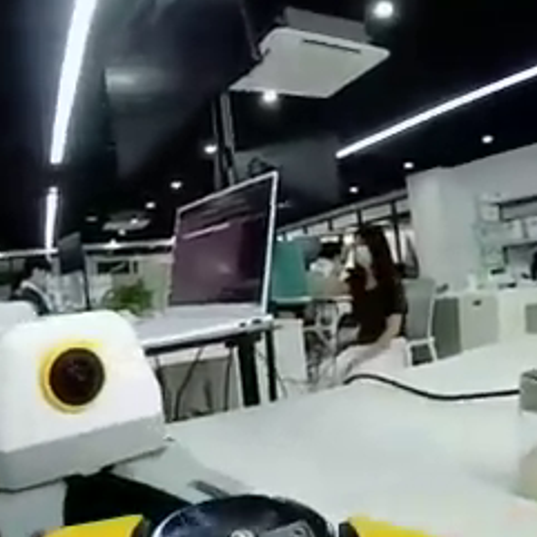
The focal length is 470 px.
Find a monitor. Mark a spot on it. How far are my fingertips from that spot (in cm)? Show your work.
Where the fingertips would meet: pixel (283, 505), depth ≈ 12.8 cm
Monitor: pixel (228, 228), depth ≈ 86.6 cm
Forward = object depth - fingertip depth = 86.6 - 12.8 = 73.8 cm
Right of the fingertips ≈ -4.1 cm
Down from the fingertips ≈ -21.1 cm
Distance = sqrt(forward^2 + right^2 + down^2) = sqrt(73.8^2 + (-4.1)^2 + (-21.1)^2) = 76.9 cm
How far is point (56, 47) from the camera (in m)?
2.908
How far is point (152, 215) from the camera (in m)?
5.310
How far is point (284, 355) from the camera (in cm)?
227.9
